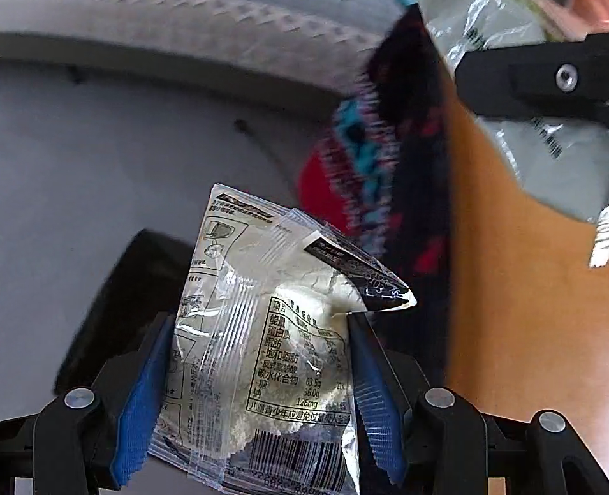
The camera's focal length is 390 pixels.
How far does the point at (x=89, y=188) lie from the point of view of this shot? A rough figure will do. 36 in
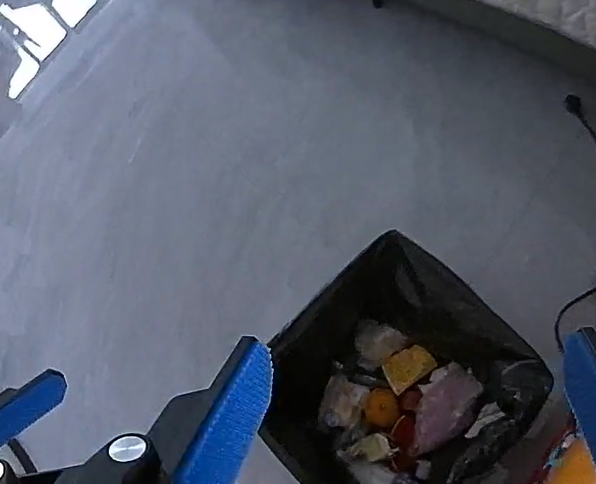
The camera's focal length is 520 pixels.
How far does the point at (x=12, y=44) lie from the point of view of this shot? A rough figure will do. 88 in
